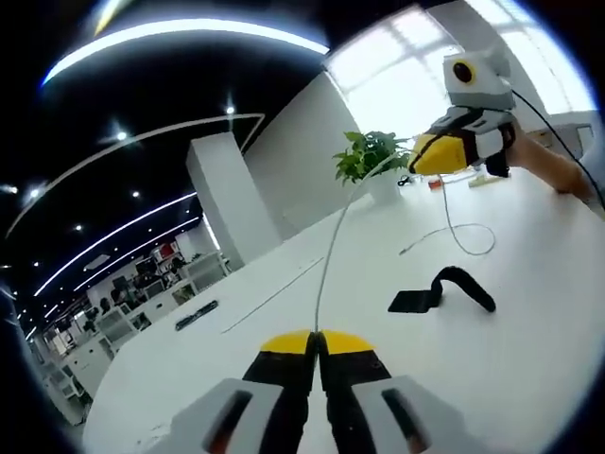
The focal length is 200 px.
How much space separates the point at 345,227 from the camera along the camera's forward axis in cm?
68.4

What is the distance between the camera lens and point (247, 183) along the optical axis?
2.729 metres

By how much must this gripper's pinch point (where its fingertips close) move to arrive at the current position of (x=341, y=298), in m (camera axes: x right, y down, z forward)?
(0.042, 0.029, 0.133)

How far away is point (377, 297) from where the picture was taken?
8.61 inches

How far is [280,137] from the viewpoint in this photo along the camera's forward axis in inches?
119.04

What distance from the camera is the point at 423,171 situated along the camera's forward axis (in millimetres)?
133

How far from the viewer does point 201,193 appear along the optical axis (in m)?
2.575

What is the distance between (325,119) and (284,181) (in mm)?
1338

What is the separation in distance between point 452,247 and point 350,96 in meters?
2.656

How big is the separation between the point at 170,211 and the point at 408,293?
5.418 metres

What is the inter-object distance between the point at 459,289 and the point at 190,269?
207.5cm

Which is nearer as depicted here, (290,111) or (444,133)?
(444,133)

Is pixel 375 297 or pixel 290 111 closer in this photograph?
pixel 375 297

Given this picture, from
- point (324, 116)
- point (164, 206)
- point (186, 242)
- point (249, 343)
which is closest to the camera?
point (249, 343)

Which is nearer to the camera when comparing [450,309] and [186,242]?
[450,309]

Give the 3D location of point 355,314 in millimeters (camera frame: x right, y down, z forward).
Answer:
(49, 84, 208)

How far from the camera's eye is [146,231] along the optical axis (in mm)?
3992

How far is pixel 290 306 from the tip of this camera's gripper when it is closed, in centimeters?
18.5

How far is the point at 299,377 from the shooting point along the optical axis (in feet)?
0.211

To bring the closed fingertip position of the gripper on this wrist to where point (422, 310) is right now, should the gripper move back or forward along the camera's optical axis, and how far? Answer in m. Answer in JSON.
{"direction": "forward", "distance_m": 0.033}

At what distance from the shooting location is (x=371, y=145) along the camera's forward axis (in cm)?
77.0

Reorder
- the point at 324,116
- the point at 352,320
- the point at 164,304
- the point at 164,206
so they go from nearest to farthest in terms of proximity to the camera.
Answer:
the point at 352,320 < the point at 164,304 < the point at 324,116 < the point at 164,206

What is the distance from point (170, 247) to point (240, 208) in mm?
3282

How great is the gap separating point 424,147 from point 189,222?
555.1cm

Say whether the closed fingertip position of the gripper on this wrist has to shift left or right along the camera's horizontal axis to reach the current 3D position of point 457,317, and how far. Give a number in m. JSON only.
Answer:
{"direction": "right", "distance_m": 0.123}

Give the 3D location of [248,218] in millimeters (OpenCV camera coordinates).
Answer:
(-886, -289, 2657)

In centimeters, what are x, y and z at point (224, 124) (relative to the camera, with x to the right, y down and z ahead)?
(-140.8, -183.6, 260.1)
